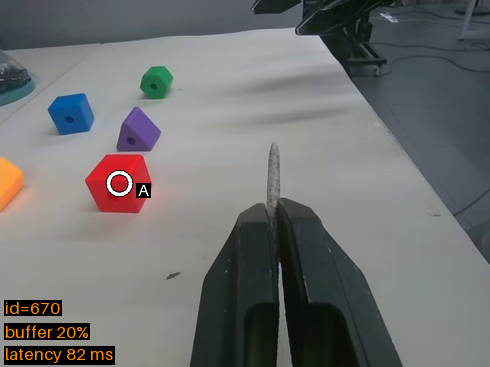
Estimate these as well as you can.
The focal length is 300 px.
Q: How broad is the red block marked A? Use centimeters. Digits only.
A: 4.2
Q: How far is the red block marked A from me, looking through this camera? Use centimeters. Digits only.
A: 18.7
